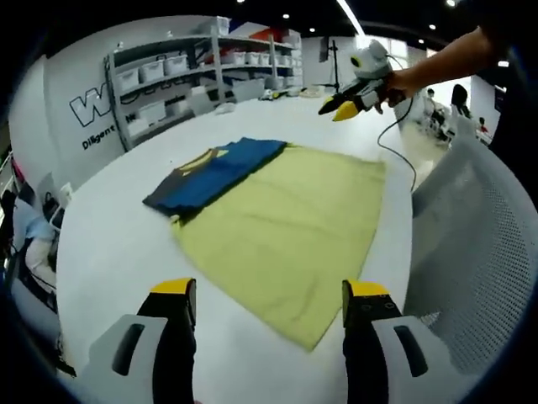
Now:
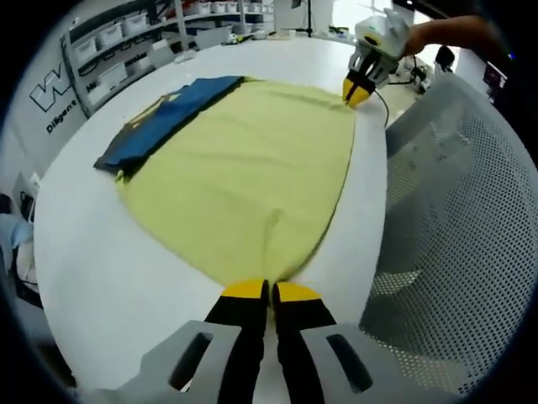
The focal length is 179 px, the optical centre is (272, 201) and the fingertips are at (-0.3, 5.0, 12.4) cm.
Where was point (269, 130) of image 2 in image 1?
[314, 201]
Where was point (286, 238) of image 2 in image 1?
[323, 298]
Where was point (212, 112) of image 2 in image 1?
[260, 176]
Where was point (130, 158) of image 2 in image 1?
[187, 206]
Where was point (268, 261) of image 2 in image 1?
[310, 316]
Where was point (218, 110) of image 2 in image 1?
[265, 175]
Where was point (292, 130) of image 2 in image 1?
[332, 201]
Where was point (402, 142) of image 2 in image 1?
[424, 206]
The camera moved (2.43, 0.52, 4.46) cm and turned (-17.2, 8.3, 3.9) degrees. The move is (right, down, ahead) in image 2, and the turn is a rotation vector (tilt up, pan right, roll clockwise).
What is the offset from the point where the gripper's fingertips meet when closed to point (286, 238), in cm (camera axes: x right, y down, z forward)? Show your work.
Same point in image 1: (323, 298)
Lens distortion: too large to triangulate
Depth ≈ 14.2 cm
Right of the camera = (x - centre x) · depth / focal length = (286 - 272) · 14.2 / 179 = 1.1 cm
Down from the camera = (y - centre y) · depth / focal length = (238 - 201) · 14.2 / 179 = 2.9 cm
Offset = (right, down, depth) - fingertips = (1.1, 2.9, 14.2) - (-0.3, 5.0, 12.4) = (1.4, -2.1, 1.8) cm
Between the fingers? no
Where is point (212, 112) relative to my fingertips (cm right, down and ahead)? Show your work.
Same point in image 1: (260, 176)
Lens distortion: too large to triangulate
Depth ≈ 25.7 cm
Right of the camera ≈ -10.0 cm
Down from the camera ≈ -14.7 cm
Offset = (right, down, depth) - fingertips = (-10.0, -14.7, 25.7) - (-0.3, 5.0, 12.4) = (-9.7, -19.7, 13.3) cm
Between the fingers? no
